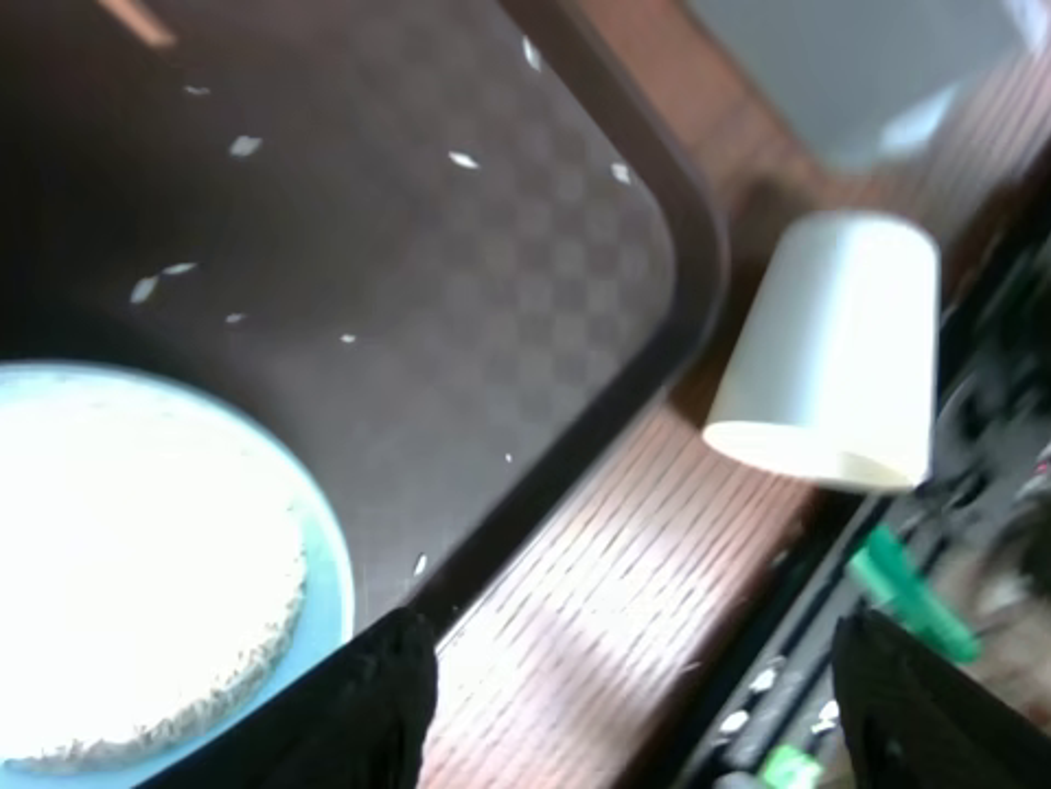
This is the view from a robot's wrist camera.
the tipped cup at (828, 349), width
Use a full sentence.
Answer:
Width-wise, the tipped cup at (828, 349) comes in at 65 mm.
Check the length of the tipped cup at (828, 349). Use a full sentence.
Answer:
The overall length of the tipped cup at (828, 349) works out to 103 mm.
